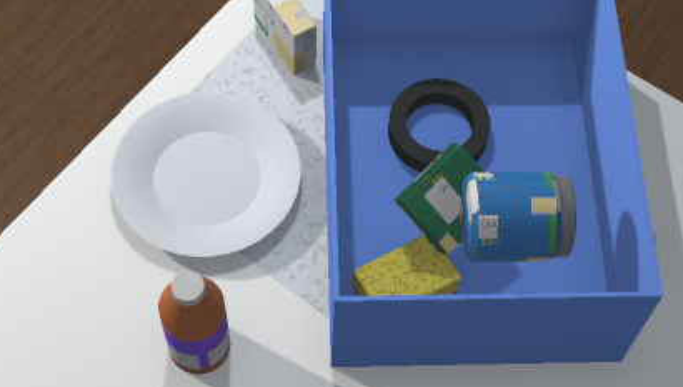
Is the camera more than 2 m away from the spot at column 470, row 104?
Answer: No.
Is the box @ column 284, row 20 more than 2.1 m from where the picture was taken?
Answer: No.
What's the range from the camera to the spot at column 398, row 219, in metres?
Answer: 1.34 m.
